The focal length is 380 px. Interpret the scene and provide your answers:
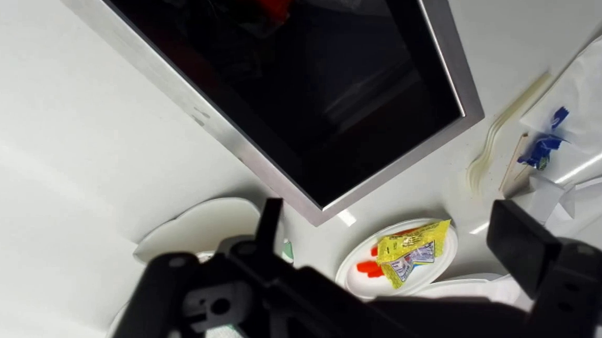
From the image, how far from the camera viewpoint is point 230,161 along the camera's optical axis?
0.983ft

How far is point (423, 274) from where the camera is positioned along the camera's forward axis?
44.9 cm

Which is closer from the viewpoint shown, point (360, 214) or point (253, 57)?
point (360, 214)

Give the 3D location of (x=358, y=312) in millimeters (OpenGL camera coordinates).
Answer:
(12, -31, -82)

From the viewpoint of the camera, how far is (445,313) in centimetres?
9.0

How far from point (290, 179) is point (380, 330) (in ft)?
0.84

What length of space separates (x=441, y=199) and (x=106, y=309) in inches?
13.79

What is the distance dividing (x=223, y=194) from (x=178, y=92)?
98 mm

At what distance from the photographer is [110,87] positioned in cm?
24.1

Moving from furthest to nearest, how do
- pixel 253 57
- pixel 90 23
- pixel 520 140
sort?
pixel 253 57
pixel 520 140
pixel 90 23

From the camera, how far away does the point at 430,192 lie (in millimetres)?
386

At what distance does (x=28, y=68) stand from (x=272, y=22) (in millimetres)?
411

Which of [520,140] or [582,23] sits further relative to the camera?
[520,140]

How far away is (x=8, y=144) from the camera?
0.25 metres

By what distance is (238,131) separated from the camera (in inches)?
11.19

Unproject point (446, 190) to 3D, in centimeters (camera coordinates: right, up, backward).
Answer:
(15.1, -2.2, -39.2)

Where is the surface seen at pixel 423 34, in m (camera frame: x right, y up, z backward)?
(0.091, 0.100, -0.284)

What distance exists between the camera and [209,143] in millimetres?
284

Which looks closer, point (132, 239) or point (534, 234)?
point (534, 234)

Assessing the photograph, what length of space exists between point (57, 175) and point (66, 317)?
17.2 centimetres

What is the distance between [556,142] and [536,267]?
1.057 ft

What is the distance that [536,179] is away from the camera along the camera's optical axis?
0.40 metres

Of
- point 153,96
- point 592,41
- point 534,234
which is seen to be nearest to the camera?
point 534,234
